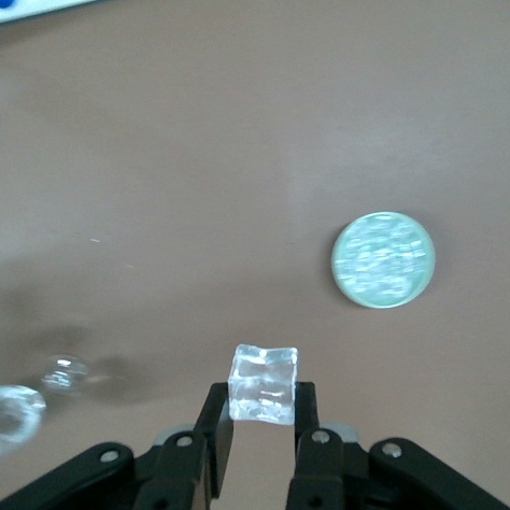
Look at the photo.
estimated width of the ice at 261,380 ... 0.025 m
